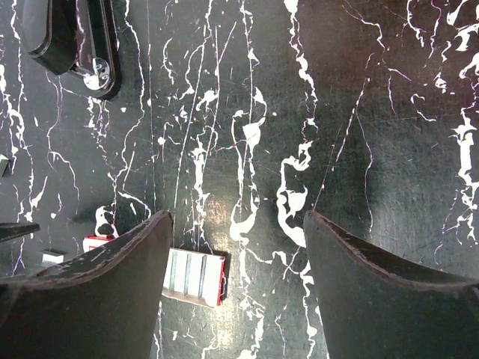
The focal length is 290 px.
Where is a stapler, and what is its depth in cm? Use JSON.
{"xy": [69, 34], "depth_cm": 21.6}
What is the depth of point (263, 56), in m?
0.23
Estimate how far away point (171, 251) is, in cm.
24.1
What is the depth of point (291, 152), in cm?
22.3
